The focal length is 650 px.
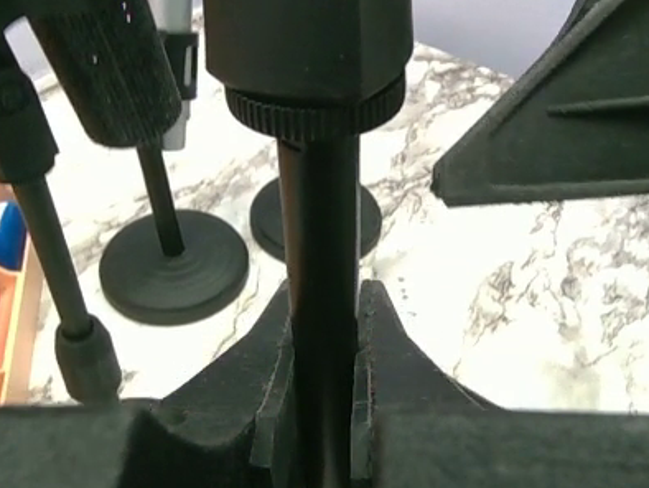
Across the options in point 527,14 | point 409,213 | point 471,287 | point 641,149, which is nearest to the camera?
point 641,149

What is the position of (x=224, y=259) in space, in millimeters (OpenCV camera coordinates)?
(-76, 12, 508)

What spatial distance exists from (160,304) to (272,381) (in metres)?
0.402

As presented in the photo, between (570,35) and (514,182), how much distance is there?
0.041 m

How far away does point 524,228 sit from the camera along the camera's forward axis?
57.3cm

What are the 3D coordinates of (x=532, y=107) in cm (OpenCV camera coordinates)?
(5.6, -3.6, 16.8)

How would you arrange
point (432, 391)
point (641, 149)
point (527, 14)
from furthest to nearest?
1. point (527, 14)
2. point (641, 149)
3. point (432, 391)

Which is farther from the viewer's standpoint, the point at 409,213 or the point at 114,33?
the point at 409,213

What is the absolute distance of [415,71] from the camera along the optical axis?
30.04 inches

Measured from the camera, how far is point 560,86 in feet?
0.546

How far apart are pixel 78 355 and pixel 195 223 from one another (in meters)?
0.253

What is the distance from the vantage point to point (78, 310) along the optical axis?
277mm

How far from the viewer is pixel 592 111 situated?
0.165m

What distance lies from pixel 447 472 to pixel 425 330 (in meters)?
0.462

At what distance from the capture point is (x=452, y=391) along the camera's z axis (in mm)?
84

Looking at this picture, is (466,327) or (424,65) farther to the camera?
(424,65)

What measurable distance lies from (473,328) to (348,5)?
0.451 metres

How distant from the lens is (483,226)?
57.2 cm

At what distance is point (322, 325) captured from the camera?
0.094 meters

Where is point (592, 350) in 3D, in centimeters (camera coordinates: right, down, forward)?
(20.3, 8.0, 47.9)

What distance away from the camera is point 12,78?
201 millimetres

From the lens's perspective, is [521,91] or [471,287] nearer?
[521,91]

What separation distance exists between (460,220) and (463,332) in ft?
0.417
